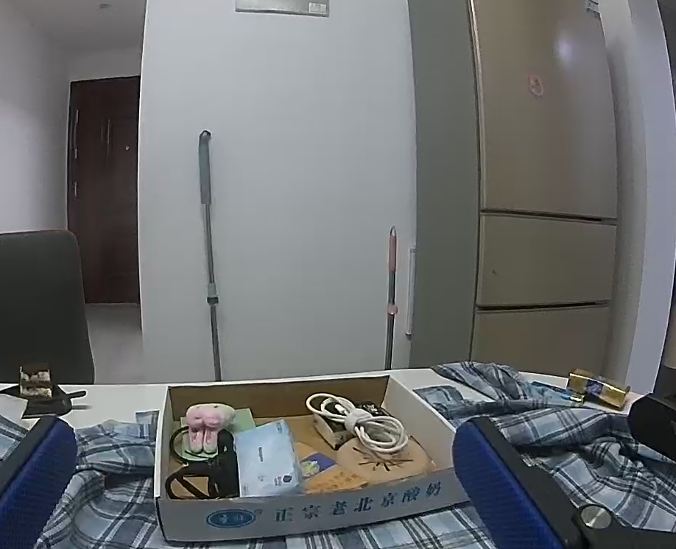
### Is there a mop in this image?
yes

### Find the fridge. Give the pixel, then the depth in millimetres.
[525, 160], 1105 mm

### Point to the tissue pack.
[267, 458]

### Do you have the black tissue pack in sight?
no

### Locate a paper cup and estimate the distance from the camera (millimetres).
no paper cup visible

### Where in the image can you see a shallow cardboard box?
[311, 510]

